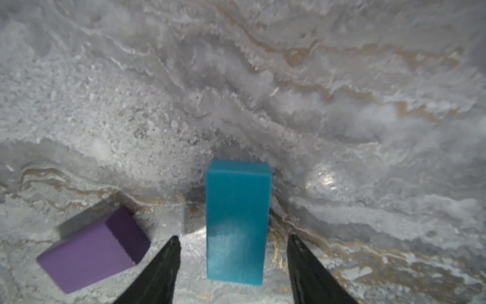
What left-right and up-down translation of the end effector aligns it with the purple block at [92, 250], leaving depth alone? I need it in centimeters. Positive means right and down. (-8.2, 0.3)
what's the in-plane offset to the flat-lying teal block at [236, 224] from the tool tip's line
I need it in centimeters. Positive means right and down. (0.0, -2.1)
